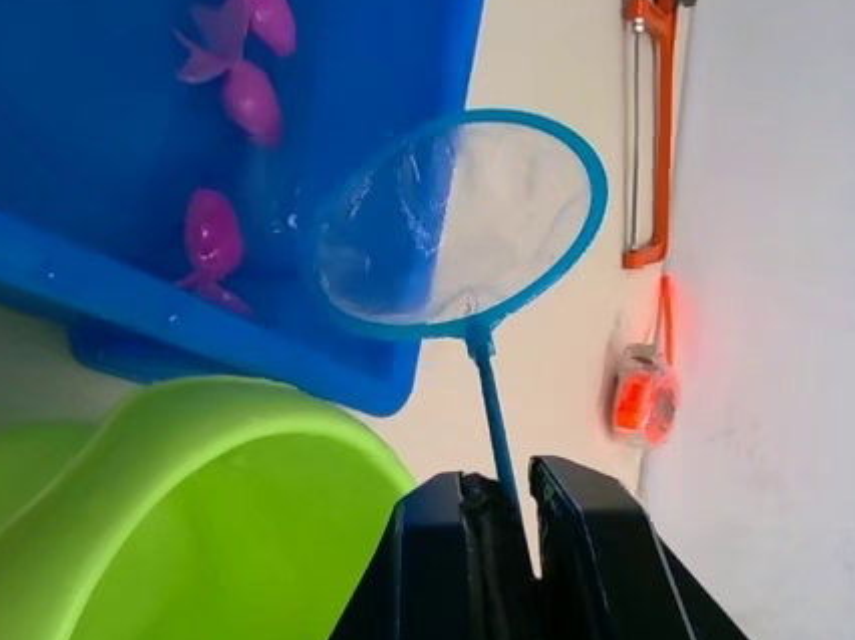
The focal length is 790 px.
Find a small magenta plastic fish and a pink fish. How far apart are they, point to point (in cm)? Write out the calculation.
Small magenta plastic fish: at (213, 239), depth ≈ 23.4 cm
Pink fish: at (249, 103), depth ≈ 23.8 cm
Offset across the image ≈ 4.4 cm
Depth offset = 23.8 - 23.4 = 0.4 cm
Total distance = sqrt(offset across the image^2 + depth offset^2) = sqrt(4.4^2 + 0.4^2) = 4.4 cm
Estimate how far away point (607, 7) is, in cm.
50.7
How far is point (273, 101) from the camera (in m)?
0.246
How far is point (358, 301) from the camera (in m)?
0.183
